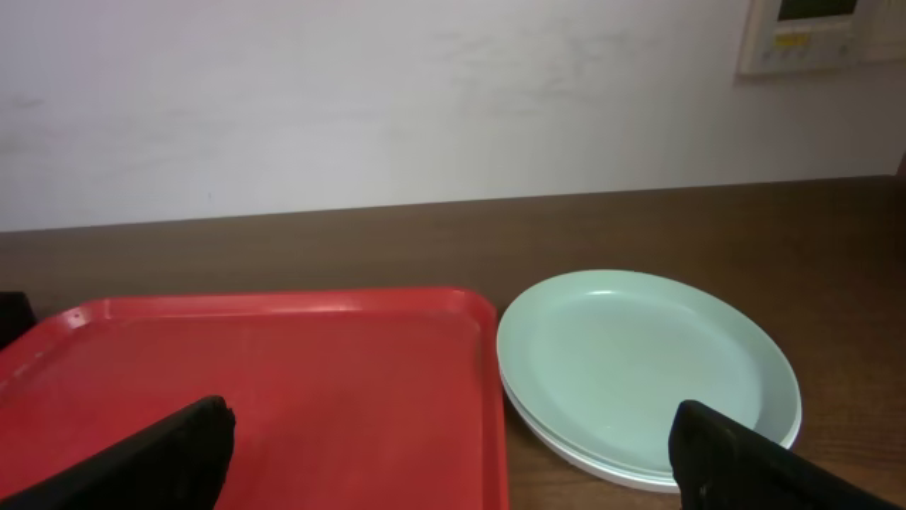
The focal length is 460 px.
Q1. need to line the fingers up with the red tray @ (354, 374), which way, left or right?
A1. left

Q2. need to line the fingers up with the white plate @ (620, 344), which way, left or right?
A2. right

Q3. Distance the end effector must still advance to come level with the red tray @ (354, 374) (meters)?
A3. 0.207

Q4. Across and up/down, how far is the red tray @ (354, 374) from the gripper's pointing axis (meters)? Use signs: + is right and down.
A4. [-0.073, 0.157]

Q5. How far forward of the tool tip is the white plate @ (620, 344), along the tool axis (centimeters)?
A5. 21.0

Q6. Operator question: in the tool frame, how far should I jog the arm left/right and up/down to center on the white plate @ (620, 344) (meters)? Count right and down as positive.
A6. [0.126, 0.131]

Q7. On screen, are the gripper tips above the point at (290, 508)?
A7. yes

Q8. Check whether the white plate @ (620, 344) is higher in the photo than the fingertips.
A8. yes

